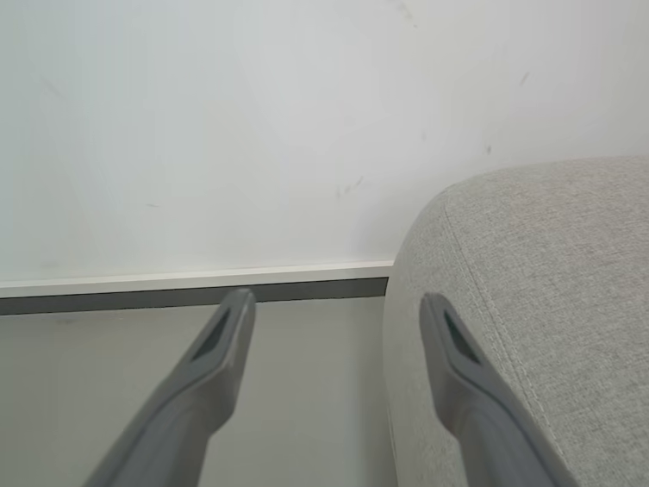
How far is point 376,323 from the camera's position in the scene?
2.218ft

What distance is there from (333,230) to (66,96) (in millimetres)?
388

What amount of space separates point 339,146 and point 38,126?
0.393m

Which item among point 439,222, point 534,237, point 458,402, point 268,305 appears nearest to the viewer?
point 458,402

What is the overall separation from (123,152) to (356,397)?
1.507 feet

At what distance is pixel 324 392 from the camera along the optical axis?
1.883ft

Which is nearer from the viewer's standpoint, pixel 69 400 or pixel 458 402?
pixel 458 402

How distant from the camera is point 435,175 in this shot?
1.977 feet

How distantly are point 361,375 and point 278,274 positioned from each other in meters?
0.212

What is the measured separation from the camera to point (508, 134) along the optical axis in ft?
1.866

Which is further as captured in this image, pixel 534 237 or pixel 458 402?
pixel 534 237

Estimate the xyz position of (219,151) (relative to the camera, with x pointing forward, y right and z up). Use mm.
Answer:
(584, -142, 124)

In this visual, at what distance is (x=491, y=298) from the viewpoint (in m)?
0.238

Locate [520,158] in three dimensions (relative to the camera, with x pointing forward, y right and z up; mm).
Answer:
(584, 273, 120)

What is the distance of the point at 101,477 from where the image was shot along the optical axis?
60mm

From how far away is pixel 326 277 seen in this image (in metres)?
0.689

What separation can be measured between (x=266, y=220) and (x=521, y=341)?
0.484m

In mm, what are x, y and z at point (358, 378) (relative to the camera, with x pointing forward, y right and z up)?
(588, 48, -194)

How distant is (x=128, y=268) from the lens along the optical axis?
2.276 ft

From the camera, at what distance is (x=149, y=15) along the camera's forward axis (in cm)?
49.5

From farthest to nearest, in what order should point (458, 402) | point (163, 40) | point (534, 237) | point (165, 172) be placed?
1. point (165, 172)
2. point (163, 40)
3. point (534, 237)
4. point (458, 402)

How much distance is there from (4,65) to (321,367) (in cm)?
55.8

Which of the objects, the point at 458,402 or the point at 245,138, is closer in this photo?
the point at 458,402
